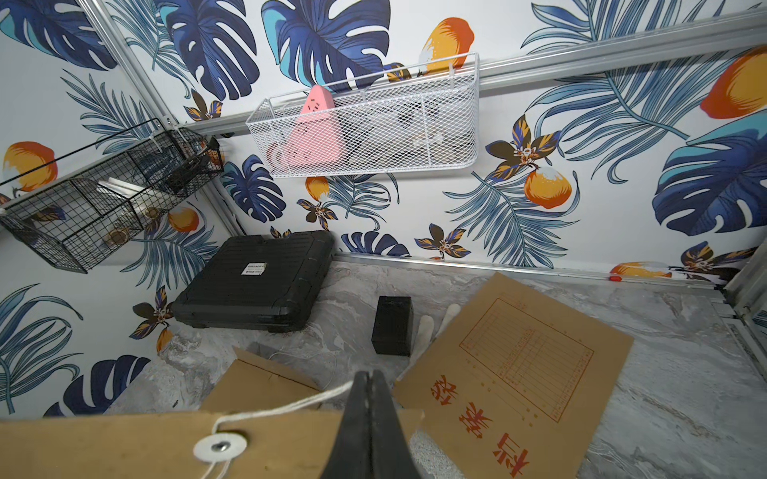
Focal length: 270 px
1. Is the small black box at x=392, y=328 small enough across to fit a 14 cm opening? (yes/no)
yes
